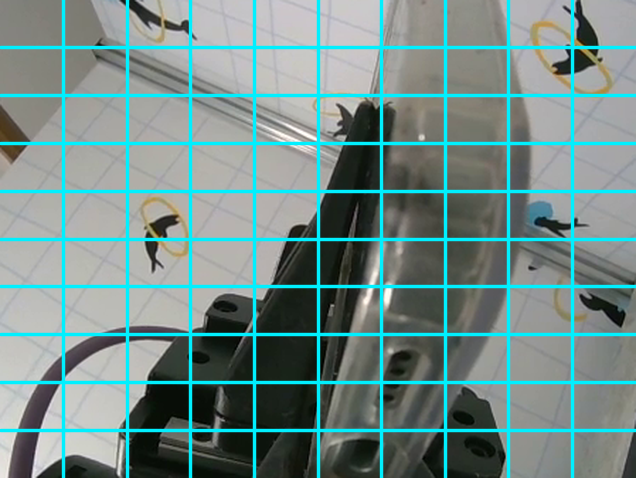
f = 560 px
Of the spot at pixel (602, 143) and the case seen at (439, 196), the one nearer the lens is the case seen at (439, 196).
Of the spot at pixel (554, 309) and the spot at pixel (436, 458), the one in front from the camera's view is the spot at pixel (436, 458).
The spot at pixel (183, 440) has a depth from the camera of 140 mm.
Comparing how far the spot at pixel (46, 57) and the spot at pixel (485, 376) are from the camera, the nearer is the spot at pixel (485, 376).
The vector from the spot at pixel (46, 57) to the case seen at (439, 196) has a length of 2484 mm.
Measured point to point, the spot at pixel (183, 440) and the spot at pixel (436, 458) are 63 mm apart.
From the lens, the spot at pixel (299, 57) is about 772 mm away.
